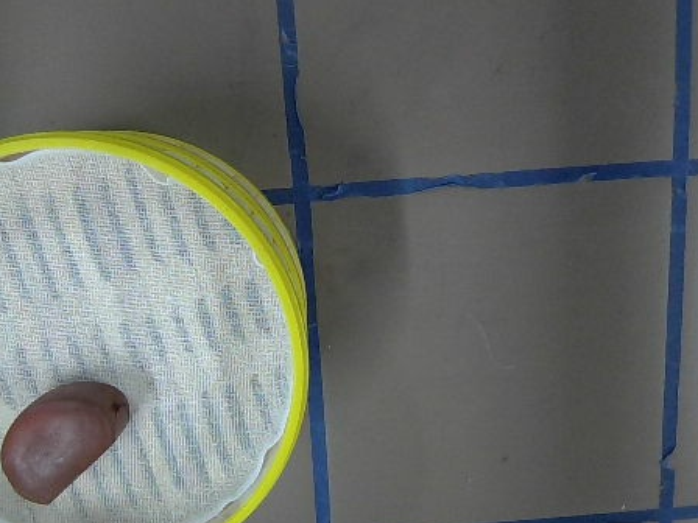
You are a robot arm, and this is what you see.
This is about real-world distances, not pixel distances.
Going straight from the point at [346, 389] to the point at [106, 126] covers 218mm.
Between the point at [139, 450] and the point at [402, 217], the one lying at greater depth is the point at [402, 217].
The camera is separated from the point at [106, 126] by 425mm.
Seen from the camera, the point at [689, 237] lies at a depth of 459mm.
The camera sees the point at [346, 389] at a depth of 464mm.
